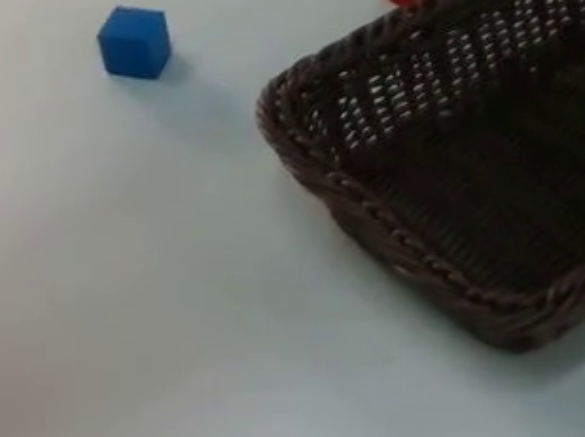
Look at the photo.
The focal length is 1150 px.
Nudging the small blue block seen at 133,38 so it sits further from the image's vertical centre line means moving it which way, right or left?
(1) left
(2) right
-> 1
Would the test x > width / 2 evaluate to true for the basket seen at 453,129?
(1) no
(2) yes
-> 2
If the basket seen at 453,129 were laid flat and centered on top of the small blue block seen at 133,38, would it overhang the edges?
(1) no
(2) yes
-> 2
To back away from the basket seen at 453,129, should the gripper move toward the right or left side of the image?
(1) left
(2) right
-> 1
